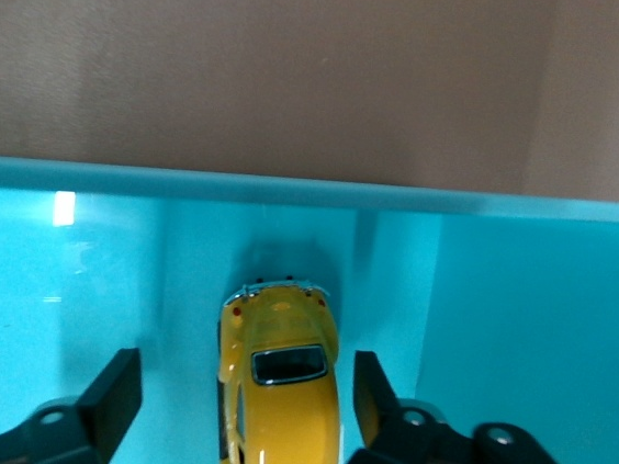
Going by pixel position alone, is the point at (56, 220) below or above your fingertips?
above
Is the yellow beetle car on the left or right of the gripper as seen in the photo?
right
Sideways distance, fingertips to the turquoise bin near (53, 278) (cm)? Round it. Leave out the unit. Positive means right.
-7
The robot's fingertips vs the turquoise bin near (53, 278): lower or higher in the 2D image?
lower
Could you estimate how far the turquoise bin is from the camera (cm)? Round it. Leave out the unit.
16
